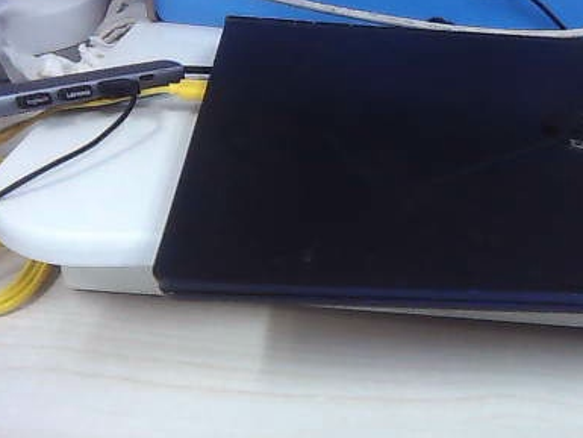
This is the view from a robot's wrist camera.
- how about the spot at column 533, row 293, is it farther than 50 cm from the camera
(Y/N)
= N.
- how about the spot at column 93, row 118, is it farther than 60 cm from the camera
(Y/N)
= N.
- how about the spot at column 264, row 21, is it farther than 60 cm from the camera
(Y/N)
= N.
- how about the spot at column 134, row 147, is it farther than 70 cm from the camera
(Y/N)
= N.
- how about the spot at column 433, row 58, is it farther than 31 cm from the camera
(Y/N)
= Y.
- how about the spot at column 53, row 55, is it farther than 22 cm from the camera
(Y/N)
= Y.
